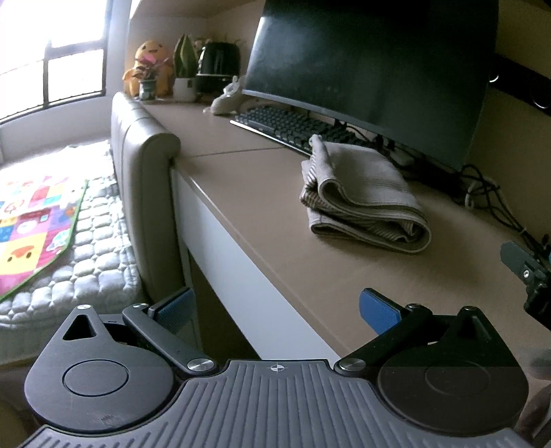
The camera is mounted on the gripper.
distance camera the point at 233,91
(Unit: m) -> 0.804
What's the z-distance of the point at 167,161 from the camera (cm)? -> 43.0
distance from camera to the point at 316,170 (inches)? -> 11.0
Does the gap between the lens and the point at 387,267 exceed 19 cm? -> yes
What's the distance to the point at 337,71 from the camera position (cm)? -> 50.3
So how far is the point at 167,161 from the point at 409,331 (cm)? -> 45.8
